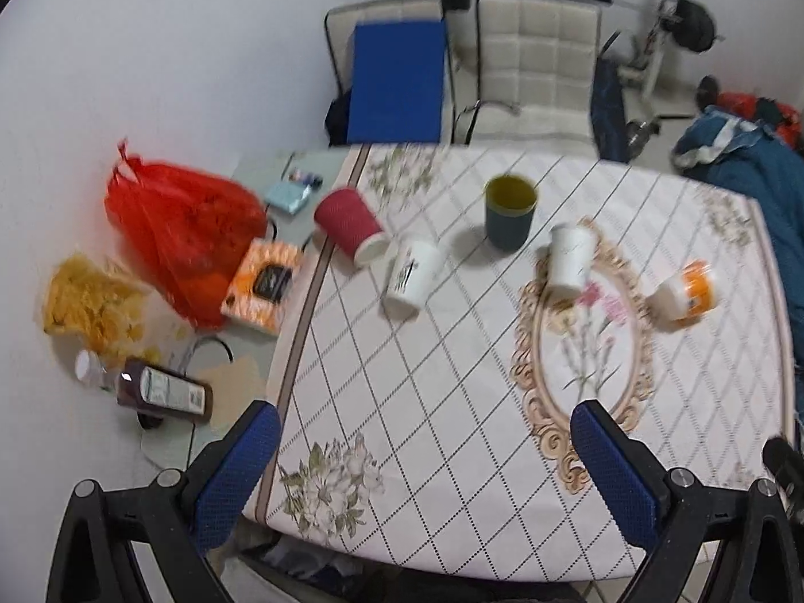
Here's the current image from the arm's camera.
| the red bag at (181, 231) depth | 44 cm |
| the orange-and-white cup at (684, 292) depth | 39 cm |
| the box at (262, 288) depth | 49 cm |
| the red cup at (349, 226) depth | 50 cm |
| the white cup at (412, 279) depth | 46 cm |
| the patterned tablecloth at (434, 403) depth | 45 cm |
